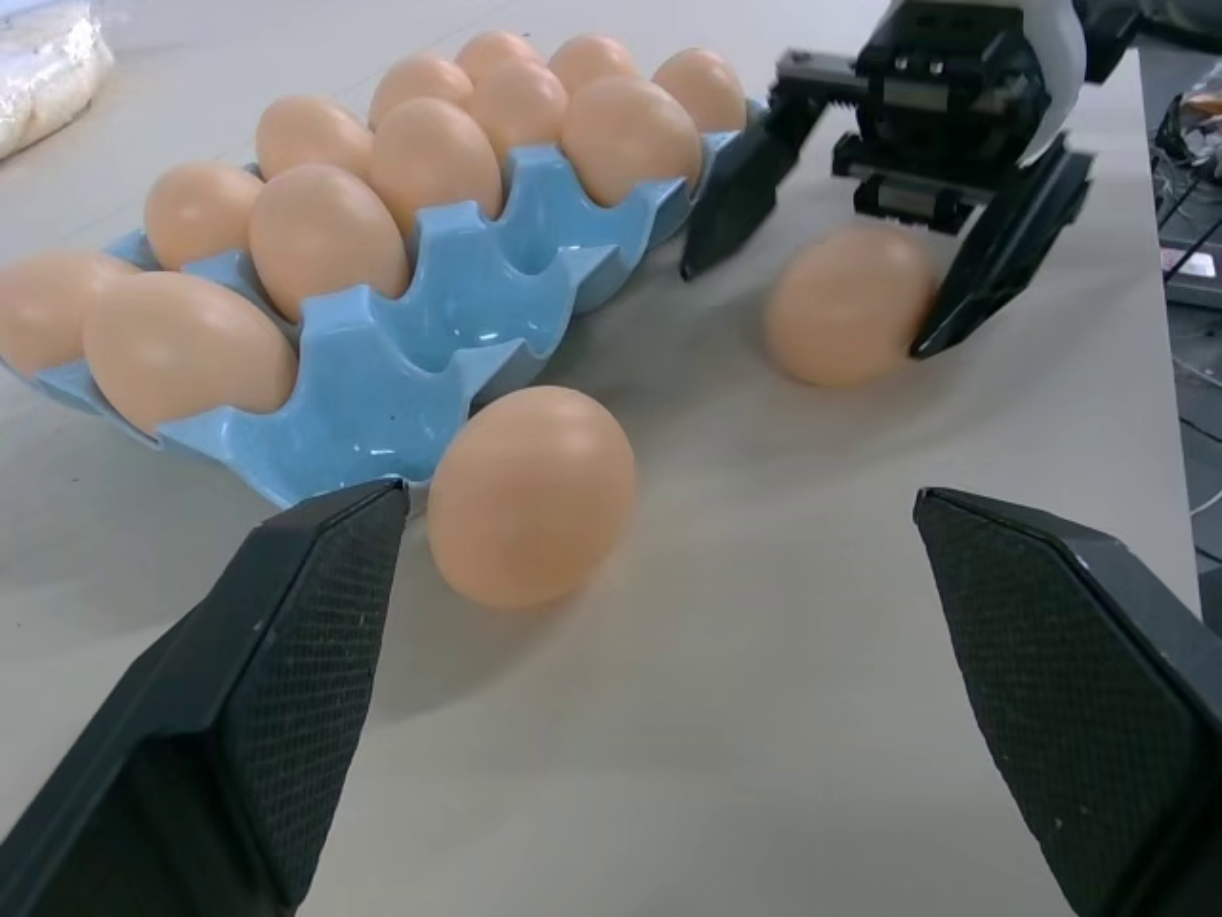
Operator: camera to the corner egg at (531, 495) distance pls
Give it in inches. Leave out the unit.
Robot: 5.7
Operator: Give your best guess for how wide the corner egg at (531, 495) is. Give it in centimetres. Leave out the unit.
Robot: 4.0
